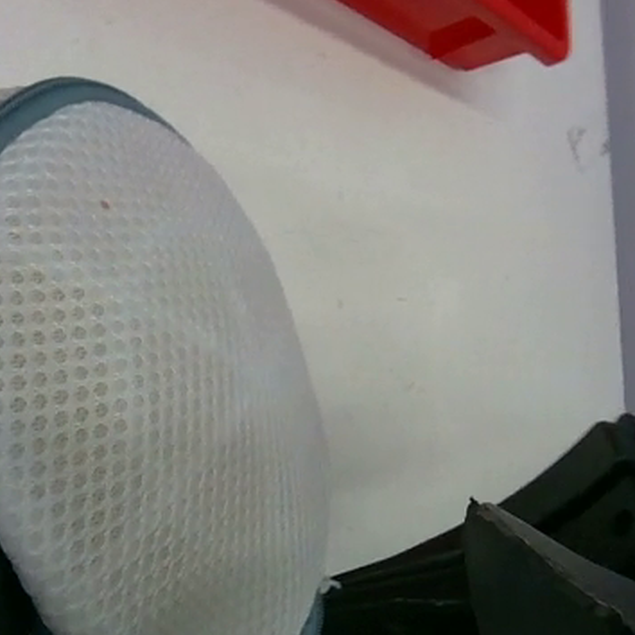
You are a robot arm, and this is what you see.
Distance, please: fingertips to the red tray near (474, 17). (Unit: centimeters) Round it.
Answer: 40 cm
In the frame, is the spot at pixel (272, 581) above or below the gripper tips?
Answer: below
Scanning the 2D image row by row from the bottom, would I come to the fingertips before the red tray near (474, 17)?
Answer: yes
